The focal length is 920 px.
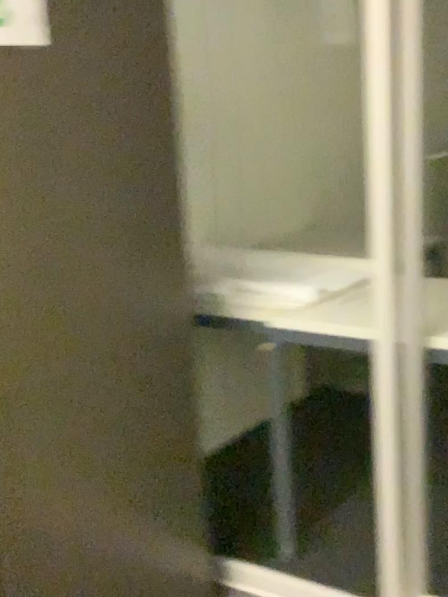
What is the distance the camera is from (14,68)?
5.81 ft

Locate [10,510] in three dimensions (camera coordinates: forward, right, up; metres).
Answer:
(1.82, -0.42, -0.41)

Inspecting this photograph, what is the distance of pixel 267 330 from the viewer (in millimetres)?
2504

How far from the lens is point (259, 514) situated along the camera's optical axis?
9.53 feet

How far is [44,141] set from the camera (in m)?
1.83

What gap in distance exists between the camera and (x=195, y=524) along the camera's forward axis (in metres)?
2.48

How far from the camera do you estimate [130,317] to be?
213cm

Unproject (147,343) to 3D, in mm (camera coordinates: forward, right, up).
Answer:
(2182, -179, -105)

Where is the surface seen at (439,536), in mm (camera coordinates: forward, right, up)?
(2586, 605, -667)

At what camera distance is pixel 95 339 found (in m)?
2.03

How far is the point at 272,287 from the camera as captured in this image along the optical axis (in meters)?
2.72

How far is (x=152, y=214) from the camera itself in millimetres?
2120
